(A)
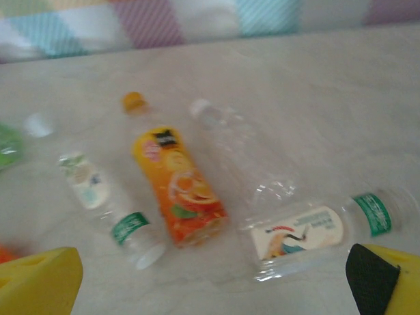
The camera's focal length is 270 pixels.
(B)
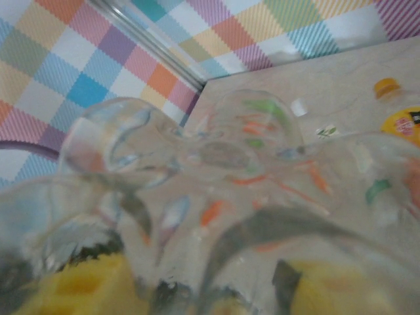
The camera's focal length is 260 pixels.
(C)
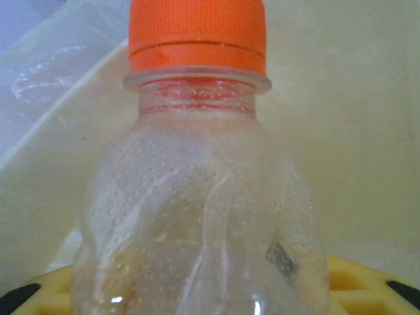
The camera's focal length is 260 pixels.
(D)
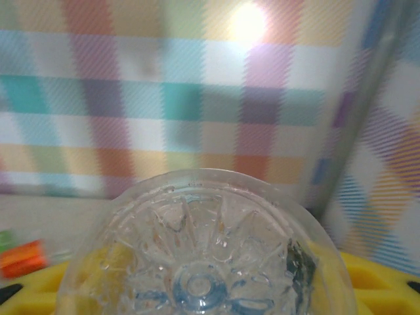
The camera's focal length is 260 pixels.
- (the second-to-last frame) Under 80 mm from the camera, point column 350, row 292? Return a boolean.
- True
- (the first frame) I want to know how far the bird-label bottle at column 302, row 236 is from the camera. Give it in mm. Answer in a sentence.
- The distance between the lens and the bird-label bottle at column 302, row 236 is 231 mm.
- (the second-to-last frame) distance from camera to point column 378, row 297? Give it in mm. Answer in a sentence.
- Point column 378, row 297 has a depth from the camera of 56 mm.
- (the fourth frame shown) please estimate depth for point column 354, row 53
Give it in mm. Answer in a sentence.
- Measured from the camera, point column 354, row 53 is 506 mm away.
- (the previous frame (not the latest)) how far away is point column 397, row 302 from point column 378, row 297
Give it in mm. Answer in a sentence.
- The vector from point column 378, row 297 to point column 397, row 302 has a length of 3 mm.
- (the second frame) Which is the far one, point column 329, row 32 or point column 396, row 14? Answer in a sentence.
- Seen from the camera, of point column 329, row 32 and point column 396, row 14 the further one is point column 329, row 32.
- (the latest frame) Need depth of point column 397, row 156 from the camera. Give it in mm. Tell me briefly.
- The depth of point column 397, row 156 is 463 mm.
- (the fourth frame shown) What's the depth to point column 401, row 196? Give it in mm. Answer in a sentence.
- The distance between the lens and point column 401, row 196 is 449 mm.
